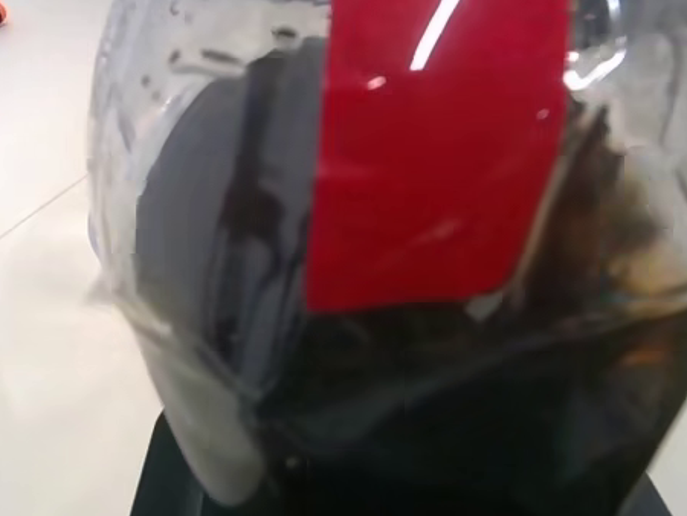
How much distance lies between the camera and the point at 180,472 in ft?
0.217

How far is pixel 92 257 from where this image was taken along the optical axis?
0.276 metres

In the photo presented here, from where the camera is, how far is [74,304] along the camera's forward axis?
0.828 feet

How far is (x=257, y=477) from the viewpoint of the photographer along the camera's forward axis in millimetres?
67

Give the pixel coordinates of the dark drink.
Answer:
(461,443)

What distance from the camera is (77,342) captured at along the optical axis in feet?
0.767

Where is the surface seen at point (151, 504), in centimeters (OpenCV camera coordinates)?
(-2.2, 2.8, 6.9)

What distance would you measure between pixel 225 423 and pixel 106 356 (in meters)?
0.162

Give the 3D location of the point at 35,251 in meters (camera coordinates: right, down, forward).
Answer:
(-0.149, -0.003, 0.282)

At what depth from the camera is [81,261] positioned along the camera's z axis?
275mm

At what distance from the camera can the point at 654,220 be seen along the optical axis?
17.7 cm

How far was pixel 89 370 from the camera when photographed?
222mm

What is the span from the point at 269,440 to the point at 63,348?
185mm
